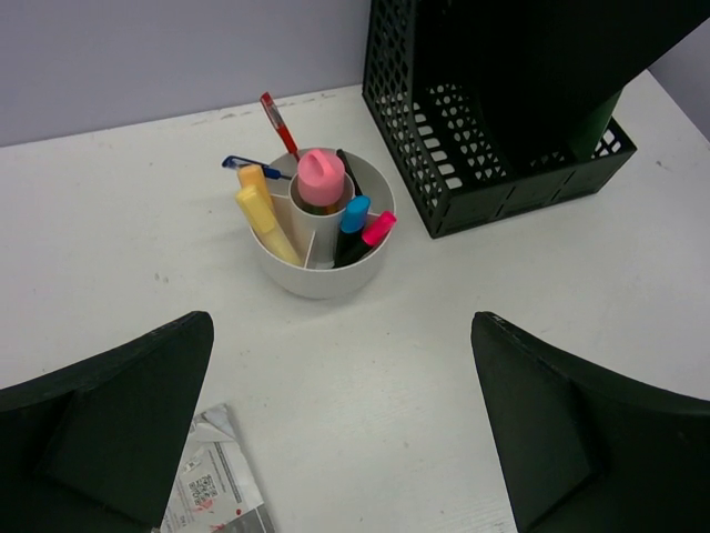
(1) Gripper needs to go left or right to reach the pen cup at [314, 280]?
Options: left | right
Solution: left
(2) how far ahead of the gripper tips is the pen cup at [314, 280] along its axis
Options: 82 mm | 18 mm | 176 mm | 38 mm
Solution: 176 mm
